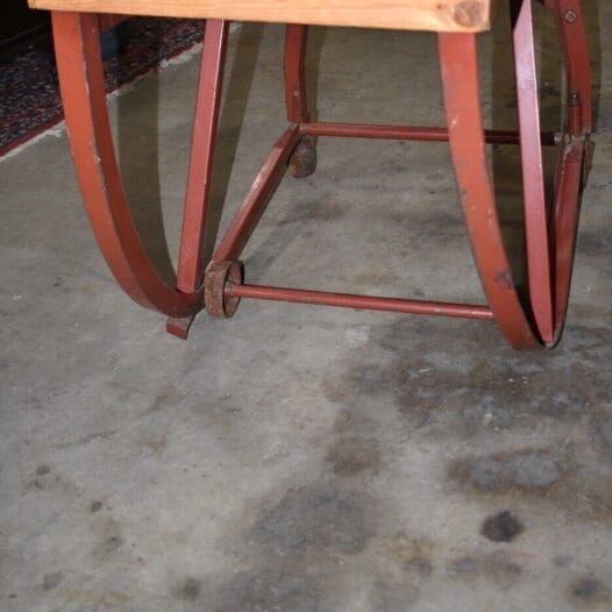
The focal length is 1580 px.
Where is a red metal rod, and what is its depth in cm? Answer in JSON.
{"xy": [203, 157], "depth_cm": 221.4}
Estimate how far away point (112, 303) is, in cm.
233.9
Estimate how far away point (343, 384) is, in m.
2.17
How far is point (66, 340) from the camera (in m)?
2.27
